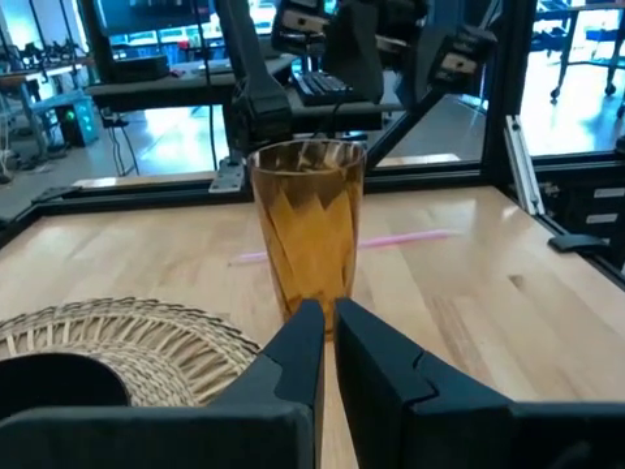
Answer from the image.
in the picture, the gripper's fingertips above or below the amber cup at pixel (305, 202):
below
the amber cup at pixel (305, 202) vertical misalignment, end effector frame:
down: 2.3 cm
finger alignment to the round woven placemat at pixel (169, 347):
left: 11.1 cm, down: 15.9 cm
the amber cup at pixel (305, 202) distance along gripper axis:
19.4 cm
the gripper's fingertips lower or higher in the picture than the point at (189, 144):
lower
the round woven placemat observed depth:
36.7 cm
